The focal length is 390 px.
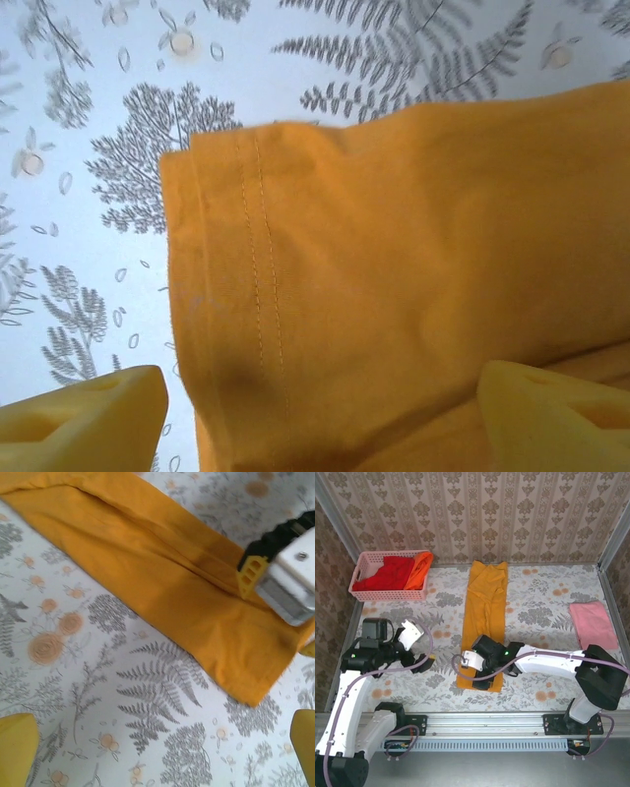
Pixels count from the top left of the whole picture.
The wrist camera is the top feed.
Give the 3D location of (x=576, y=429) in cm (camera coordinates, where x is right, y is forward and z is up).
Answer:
(4.2, 6.1, -3.1)

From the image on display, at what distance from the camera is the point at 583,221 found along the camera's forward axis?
5.02 inches

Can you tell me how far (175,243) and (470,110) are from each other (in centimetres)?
11.0

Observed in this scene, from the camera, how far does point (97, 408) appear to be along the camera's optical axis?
0.228 feet

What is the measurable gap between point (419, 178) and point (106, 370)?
132 mm

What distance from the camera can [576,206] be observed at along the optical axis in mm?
129

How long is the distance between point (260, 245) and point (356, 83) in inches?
2.77

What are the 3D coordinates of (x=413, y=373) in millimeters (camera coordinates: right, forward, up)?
(31, 122, -44)

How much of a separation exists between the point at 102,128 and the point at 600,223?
17.9 cm

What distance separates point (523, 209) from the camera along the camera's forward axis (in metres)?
0.129

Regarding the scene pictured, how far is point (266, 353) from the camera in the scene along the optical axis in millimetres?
122

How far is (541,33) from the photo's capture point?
14.5 centimetres

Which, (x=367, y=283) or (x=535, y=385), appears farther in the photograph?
(x=367, y=283)

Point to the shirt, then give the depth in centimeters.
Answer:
[413, 276], 12.9 centimeters

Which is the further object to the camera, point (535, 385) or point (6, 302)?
point (6, 302)

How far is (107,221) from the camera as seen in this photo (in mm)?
141

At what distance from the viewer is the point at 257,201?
5.21 inches
